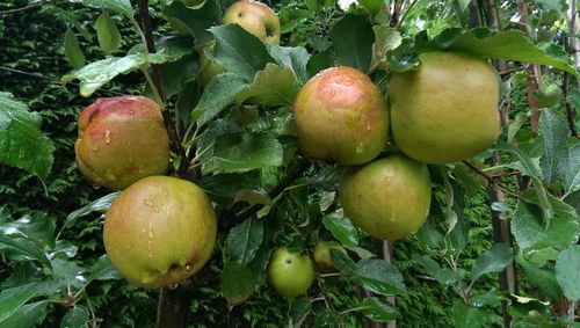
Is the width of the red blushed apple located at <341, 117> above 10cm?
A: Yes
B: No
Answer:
B
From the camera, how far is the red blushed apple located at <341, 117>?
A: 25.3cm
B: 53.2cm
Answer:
B
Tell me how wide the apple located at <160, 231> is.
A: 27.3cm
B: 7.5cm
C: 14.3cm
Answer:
B
